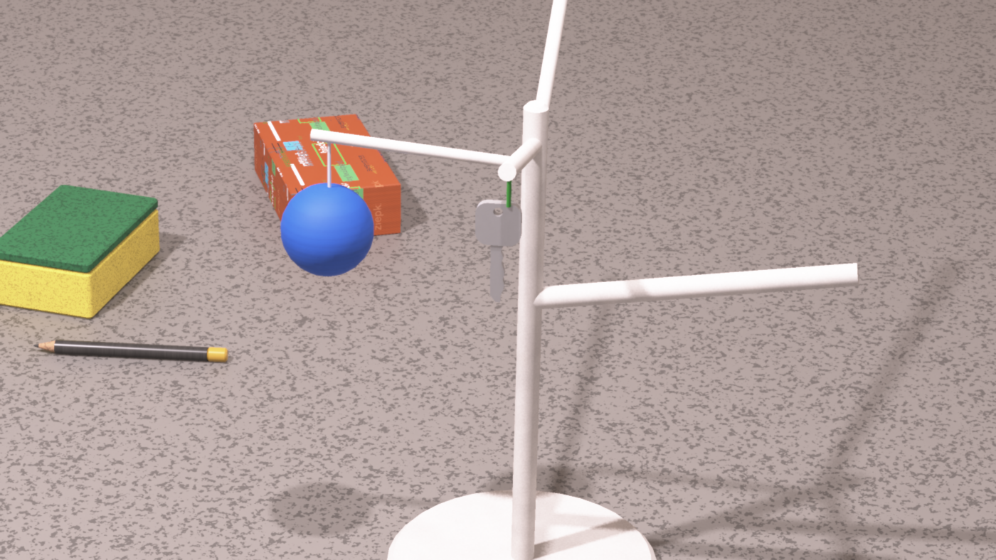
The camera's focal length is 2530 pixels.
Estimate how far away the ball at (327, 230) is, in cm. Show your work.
True size ≈ 4.2 cm
Endpoints: (327, 183), (327, 276)
Apparent size = 276 - 183 = 93 px
Distance = focal length * true size / apparent size = 2530 * 4.2 / 93 = 114.3 cm
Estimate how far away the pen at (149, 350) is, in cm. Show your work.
True size ≈ 11.0 cm
Endpoints: (33, 345), (227, 355)
Apparent size = sqrt((227 - 33)^2 + (355 - 345)^2) = 194 px
Distance = focal length * true size / apparent size = 2530 * 11.0 / 194 = 143.5 cm
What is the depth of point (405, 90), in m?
1.801
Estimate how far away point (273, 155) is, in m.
1.601
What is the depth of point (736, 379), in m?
1.415
